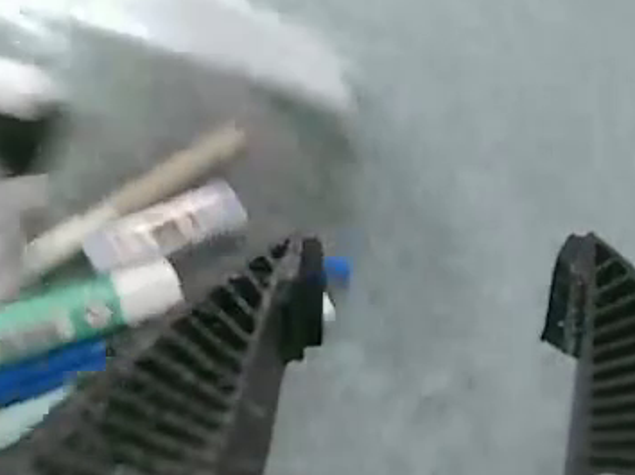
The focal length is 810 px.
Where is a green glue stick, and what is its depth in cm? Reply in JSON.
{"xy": [88, 307], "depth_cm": 29.1}
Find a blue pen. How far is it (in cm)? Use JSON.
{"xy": [27, 379], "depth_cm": 27.9}
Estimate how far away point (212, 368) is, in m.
0.10
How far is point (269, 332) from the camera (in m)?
0.11
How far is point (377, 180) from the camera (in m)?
0.36
